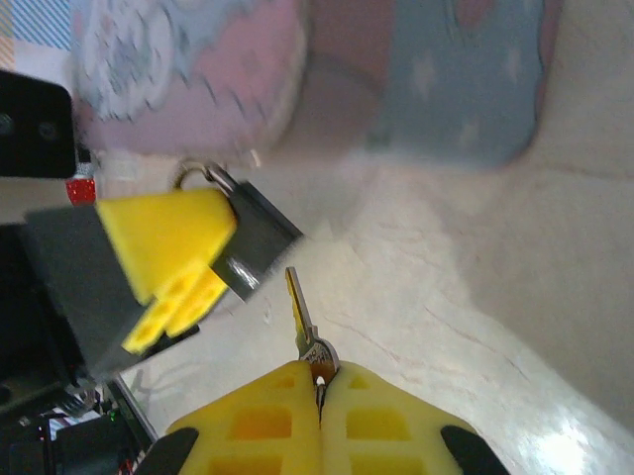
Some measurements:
From the camera's point of view, is the spot at pixel 521,121 more than 6 in away? Return JSON. Answer: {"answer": false}
Measure how far the spot at pixel 218,316 and the spot at pixel 529,436 are from each other. Use inches. Round it. Return JSON. Answer: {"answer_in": 7}
Give the 3D distance separating the spot at pixel 577,318 and the spot at pixel 521,121. Use inches. Round it. Return JSON. Answer: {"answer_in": 2}
Calculate the distance from the spot at pixel 518,332 to the spot at pixel 238,439. Use inches. Round it. Return JSON. Answer: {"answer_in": 3}
